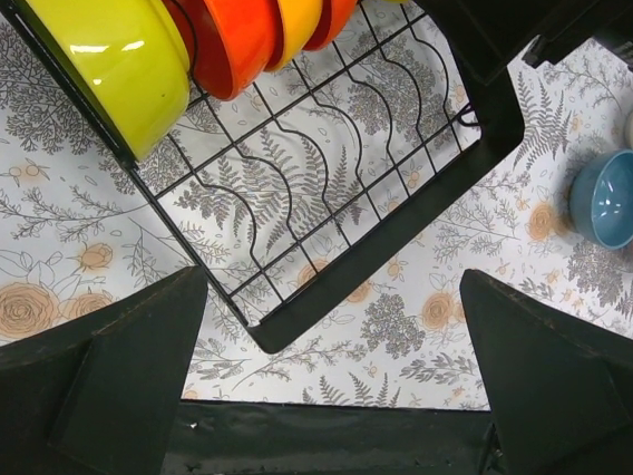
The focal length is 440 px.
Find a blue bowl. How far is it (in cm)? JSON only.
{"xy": [609, 199], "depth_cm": 54.1}
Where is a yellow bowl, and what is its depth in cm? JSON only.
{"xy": [98, 9], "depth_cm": 18.0}
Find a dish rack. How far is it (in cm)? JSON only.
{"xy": [292, 207], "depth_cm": 36.1}
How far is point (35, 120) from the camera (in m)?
0.27
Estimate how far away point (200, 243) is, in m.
0.33
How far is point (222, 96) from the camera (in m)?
0.26
